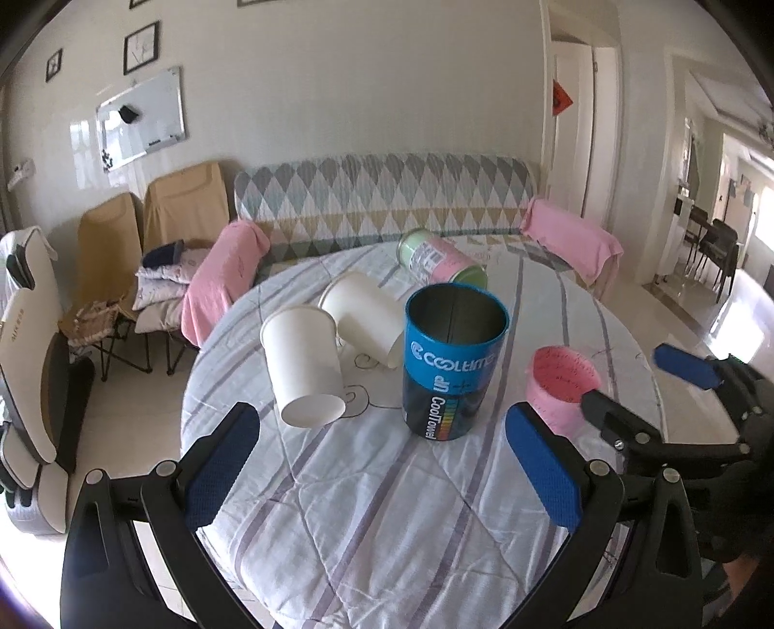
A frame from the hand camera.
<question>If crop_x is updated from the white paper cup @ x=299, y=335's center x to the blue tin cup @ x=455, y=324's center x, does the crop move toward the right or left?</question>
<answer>Right.</answer>
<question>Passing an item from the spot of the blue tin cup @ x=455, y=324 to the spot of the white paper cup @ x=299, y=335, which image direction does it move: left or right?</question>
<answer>Left.</answer>
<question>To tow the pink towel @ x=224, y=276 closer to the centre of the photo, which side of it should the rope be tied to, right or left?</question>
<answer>Right.</answer>
